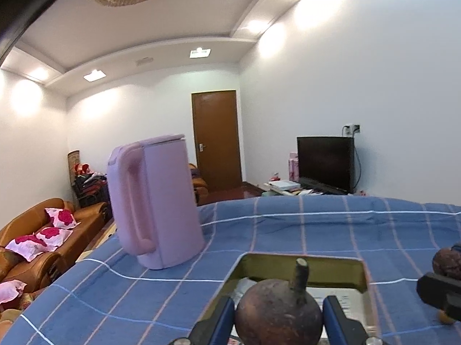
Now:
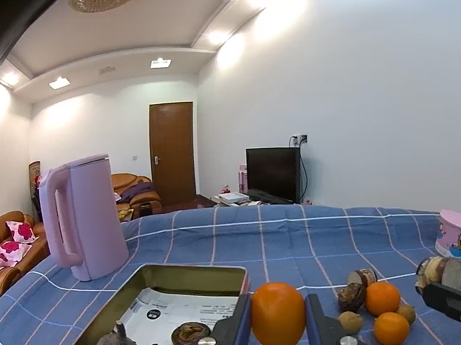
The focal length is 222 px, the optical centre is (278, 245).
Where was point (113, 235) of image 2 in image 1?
[189, 219]
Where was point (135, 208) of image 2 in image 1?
hidden
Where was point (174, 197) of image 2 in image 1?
[220, 184]
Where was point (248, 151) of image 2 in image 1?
[299, 139]
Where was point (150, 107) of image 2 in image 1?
[193, 95]
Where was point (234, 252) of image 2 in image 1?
[325, 242]
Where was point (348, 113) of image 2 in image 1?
[401, 105]
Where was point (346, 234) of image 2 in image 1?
[425, 228]
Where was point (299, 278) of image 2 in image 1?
[396, 270]
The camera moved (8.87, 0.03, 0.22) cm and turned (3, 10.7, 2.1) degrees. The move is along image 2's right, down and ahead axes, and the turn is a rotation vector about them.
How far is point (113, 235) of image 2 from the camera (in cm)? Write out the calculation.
In image 1: (189, 219)
Lens distortion: too large to triangulate
Depth ≈ 32.8 cm
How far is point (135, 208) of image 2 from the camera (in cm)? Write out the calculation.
In image 1: hidden, so can't triangulate
Depth ≈ 259.5 cm
